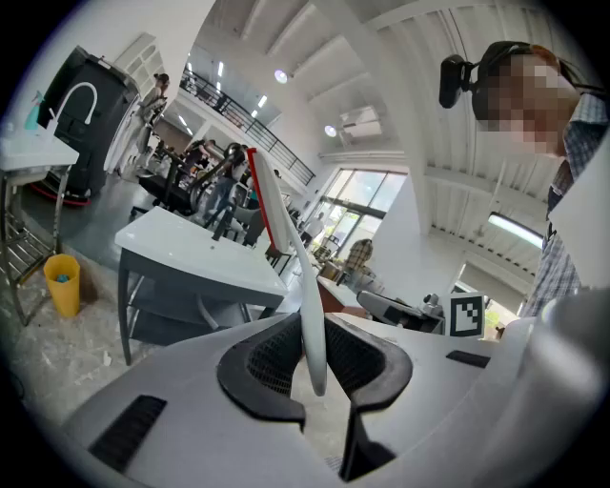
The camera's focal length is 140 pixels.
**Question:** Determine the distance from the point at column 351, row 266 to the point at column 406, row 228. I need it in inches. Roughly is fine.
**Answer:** ~74 in

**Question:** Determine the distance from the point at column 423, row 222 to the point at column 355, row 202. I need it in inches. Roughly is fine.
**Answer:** ~110 in

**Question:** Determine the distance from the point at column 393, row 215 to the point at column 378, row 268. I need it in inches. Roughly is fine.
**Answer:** ~58 in

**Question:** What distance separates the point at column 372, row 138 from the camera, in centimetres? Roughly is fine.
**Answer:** Estimated at 467 cm.

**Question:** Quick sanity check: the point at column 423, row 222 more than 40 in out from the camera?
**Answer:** Yes.

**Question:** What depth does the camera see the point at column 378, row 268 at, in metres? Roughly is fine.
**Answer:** 3.28 m from the camera.

